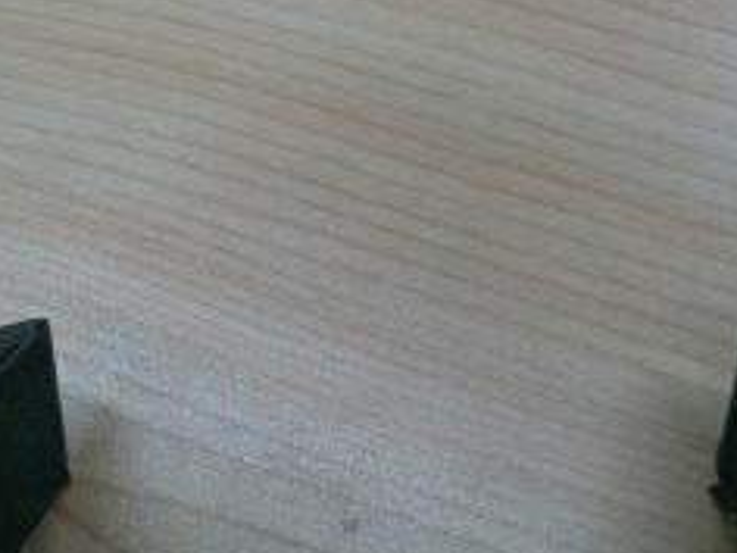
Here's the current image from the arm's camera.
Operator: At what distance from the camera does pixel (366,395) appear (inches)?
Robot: around 3.9 inches
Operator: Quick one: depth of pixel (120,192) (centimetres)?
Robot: around 11.5 centimetres
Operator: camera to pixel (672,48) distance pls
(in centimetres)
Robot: around 13.7 centimetres
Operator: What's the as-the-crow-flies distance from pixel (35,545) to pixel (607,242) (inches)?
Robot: around 3.8 inches
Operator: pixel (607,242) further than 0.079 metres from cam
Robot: yes
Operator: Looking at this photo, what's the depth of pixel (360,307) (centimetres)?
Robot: around 10.6 centimetres
